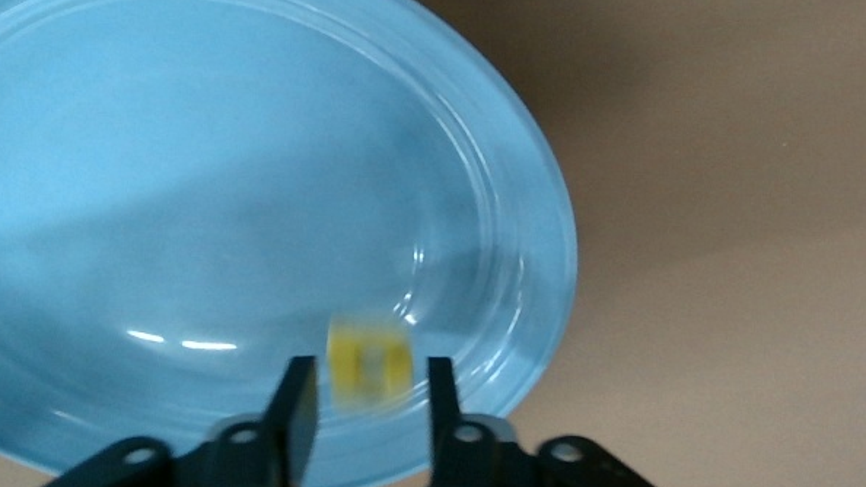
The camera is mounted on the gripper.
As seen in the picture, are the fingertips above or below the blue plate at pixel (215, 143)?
below

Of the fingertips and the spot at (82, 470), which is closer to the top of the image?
the fingertips

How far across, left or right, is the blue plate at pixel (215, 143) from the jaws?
3.9 cm to the left

